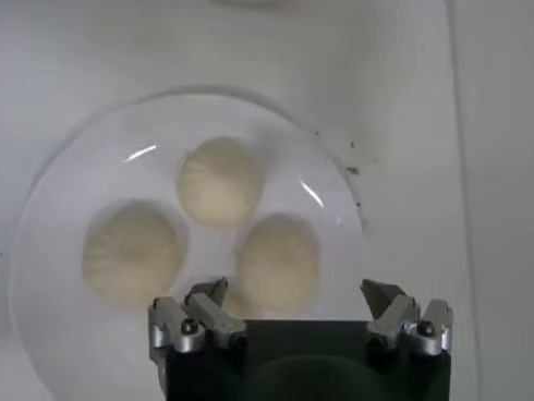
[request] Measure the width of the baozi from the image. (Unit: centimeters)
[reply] About 8.0 cm
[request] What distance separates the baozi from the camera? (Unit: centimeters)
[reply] About 33.5 cm
